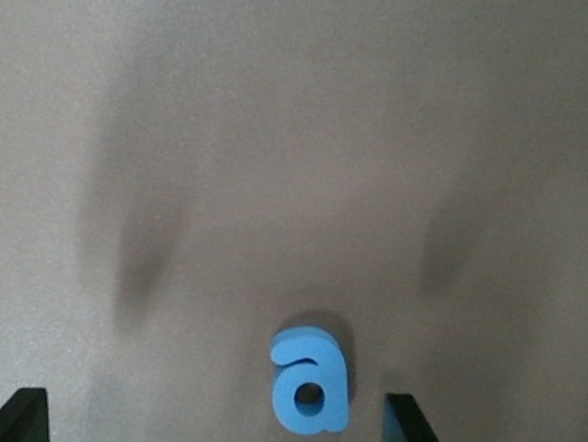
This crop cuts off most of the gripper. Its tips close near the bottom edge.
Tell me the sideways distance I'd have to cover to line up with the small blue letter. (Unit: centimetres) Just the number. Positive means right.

2.7

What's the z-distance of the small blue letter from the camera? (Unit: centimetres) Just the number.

17.3

